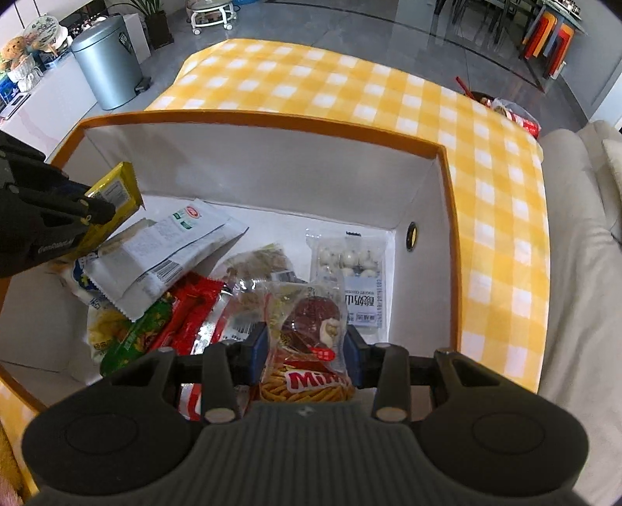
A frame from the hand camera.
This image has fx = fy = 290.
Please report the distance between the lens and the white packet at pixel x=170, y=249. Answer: Around 208 millimetres.
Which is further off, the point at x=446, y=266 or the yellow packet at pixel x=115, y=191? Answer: The yellow packet at pixel x=115, y=191 is the farther one.
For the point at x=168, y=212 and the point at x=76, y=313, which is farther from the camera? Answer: Looks like the point at x=168, y=212.
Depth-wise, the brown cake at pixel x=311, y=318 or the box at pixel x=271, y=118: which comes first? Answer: Going with the brown cake.
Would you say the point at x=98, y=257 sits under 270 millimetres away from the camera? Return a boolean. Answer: True
